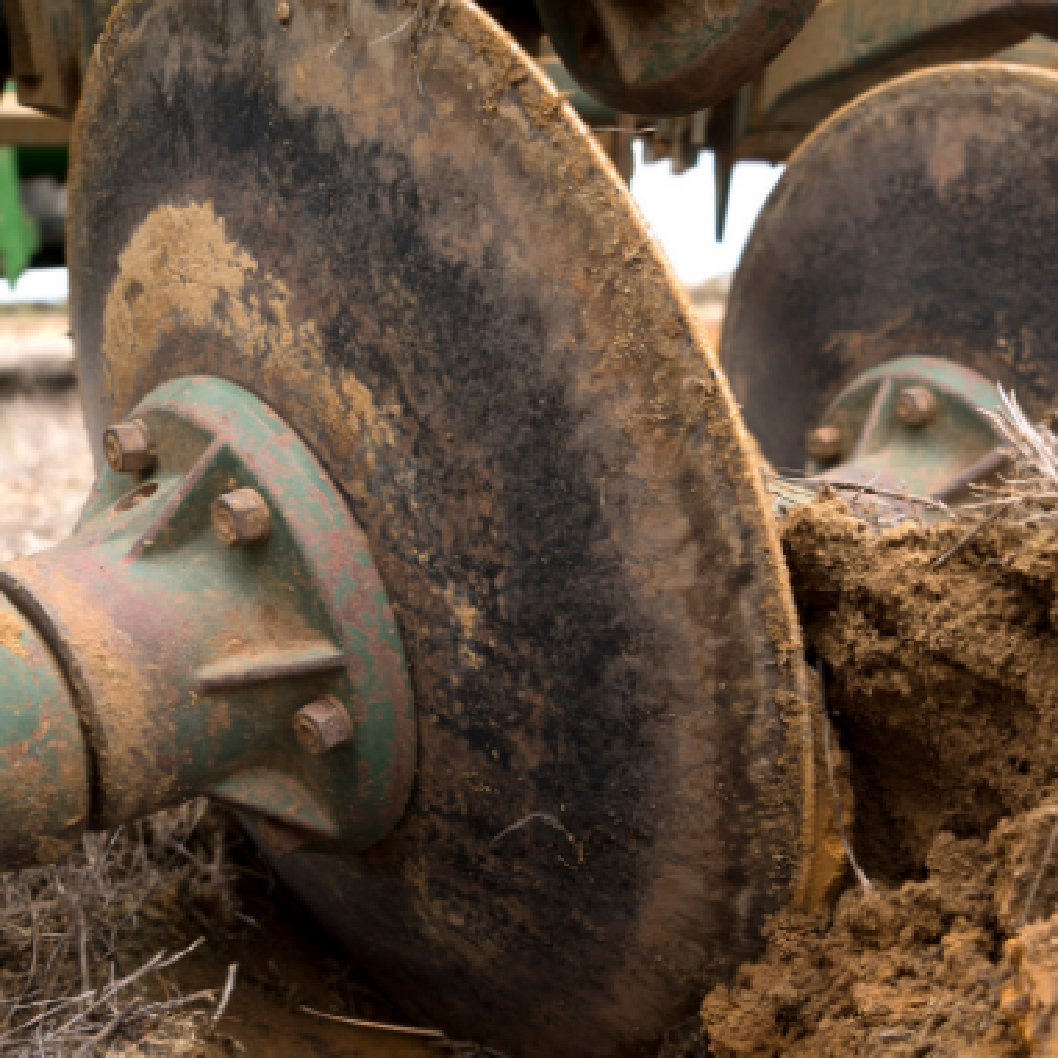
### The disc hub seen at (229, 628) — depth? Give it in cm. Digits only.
95.1

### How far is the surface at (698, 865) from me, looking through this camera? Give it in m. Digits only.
0.893

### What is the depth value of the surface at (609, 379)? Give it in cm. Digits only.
83.2

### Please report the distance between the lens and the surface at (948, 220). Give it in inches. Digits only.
53.4

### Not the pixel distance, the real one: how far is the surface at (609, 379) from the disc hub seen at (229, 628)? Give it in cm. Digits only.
26.1

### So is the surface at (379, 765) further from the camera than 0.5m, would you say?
yes

